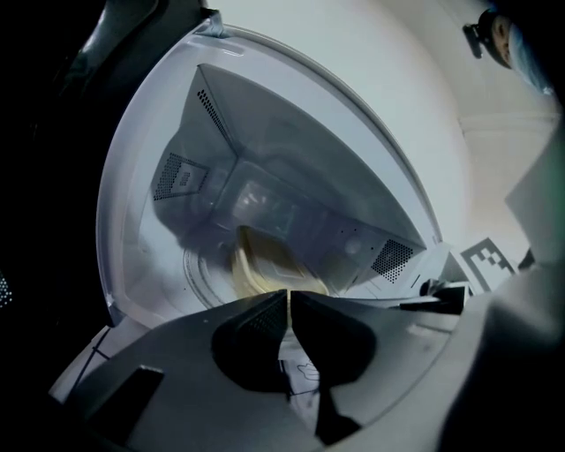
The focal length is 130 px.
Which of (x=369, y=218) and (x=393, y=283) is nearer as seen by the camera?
(x=393, y=283)

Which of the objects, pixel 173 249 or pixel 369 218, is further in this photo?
pixel 369 218

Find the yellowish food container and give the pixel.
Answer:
[265, 269]

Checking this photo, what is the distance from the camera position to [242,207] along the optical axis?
32.9cm

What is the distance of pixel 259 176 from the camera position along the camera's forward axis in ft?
1.04

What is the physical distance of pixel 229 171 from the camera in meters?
0.27

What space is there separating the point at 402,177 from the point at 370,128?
0.05 m

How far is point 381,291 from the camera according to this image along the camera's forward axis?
15.7cm

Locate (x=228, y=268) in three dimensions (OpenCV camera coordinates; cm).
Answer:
(-7.9, 6.2, 17.7)

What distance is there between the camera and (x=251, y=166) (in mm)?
301

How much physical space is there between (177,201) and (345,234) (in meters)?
0.32

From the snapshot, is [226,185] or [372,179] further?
[226,185]

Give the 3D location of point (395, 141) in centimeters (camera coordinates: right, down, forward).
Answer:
(7.8, -5.9, 6.8)

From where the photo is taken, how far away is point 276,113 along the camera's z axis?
7.0 centimetres

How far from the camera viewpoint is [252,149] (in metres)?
0.19

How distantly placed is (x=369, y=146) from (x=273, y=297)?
0.389ft

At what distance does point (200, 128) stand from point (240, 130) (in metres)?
0.05

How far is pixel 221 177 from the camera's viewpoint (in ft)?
0.88
